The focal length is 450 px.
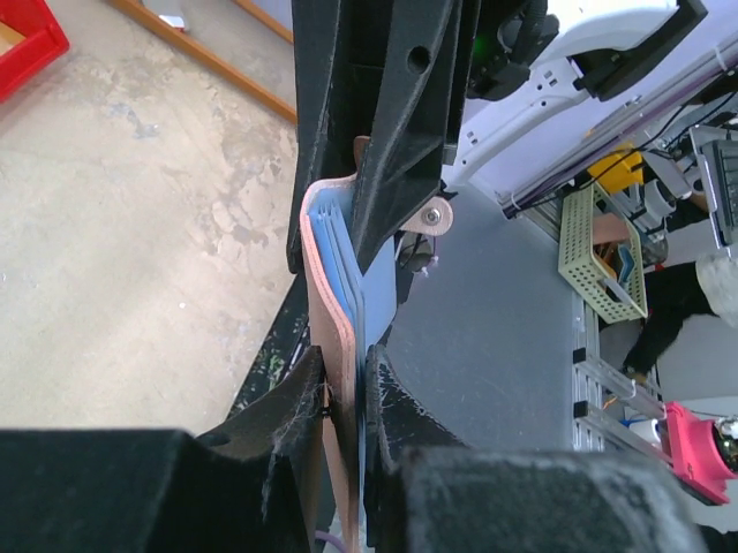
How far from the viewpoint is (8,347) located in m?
0.38

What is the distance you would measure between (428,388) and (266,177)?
0.37 m

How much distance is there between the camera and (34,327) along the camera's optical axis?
1.303 ft

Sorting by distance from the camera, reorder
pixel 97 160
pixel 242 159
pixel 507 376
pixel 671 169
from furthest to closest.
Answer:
pixel 671 169, pixel 507 376, pixel 242 159, pixel 97 160

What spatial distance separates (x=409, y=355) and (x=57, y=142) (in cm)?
49.1

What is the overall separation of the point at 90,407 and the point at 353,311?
0.38 m

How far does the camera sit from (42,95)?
19.20 inches

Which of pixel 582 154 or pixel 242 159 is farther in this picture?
pixel 582 154

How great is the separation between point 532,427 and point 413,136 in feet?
2.15

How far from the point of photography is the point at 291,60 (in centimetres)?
75.1

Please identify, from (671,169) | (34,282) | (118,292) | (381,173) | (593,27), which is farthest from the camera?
(671,169)

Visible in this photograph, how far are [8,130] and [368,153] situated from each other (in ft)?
1.59

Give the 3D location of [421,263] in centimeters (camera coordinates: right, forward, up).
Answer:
(7.4, 71.6, 2.7)

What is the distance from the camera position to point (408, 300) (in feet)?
2.22

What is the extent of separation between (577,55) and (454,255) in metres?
0.38

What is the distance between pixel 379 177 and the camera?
160 millimetres

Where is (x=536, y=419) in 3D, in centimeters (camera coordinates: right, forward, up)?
(26.7, 73.5, -23.0)

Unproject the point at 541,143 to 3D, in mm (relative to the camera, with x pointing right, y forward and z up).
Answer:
(316, 845, 260)

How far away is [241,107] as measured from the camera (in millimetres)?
648

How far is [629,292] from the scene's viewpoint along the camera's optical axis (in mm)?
983

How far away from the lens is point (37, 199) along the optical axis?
0.44m

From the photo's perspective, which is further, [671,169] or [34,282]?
[671,169]

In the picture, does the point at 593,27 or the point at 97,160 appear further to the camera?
the point at 97,160
